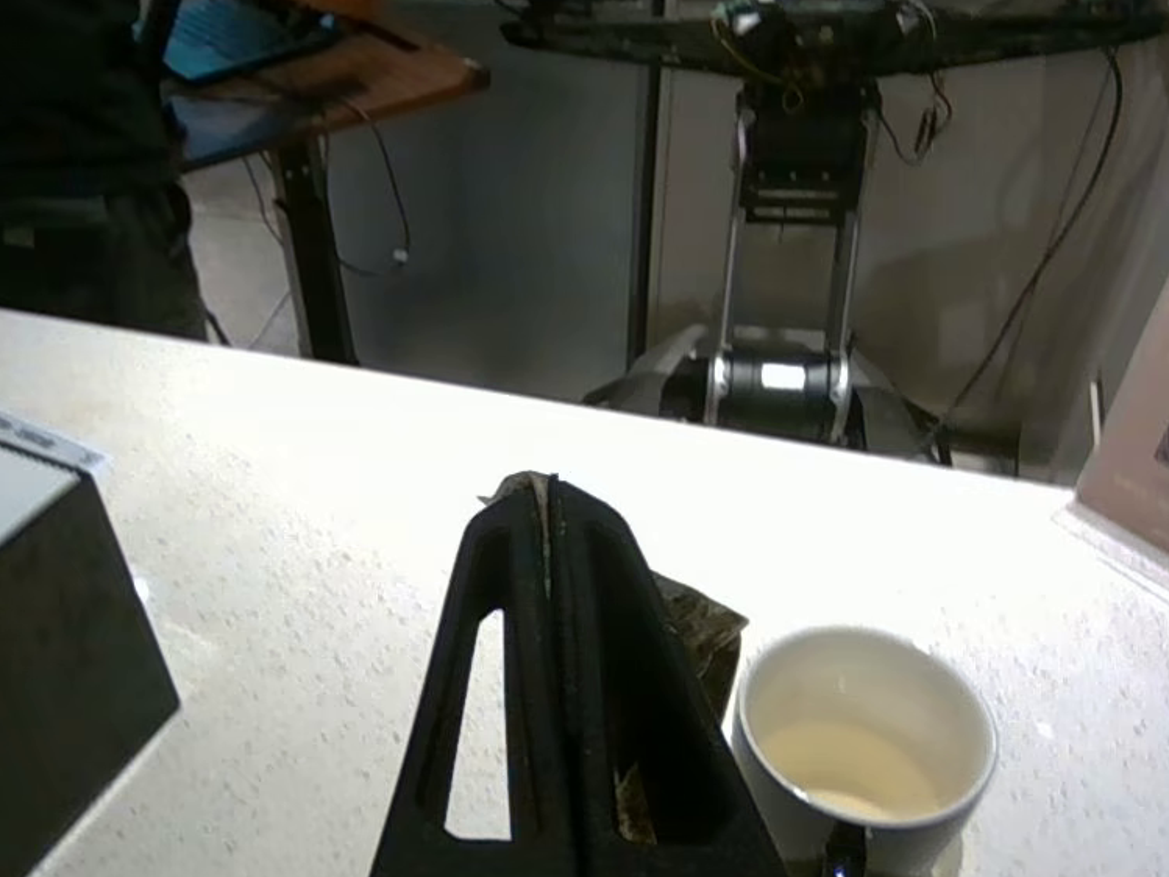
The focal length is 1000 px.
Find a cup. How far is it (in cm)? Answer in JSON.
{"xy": [865, 723], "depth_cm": 39.1}
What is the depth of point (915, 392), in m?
1.761
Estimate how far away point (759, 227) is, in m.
1.417
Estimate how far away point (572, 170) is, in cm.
163.5
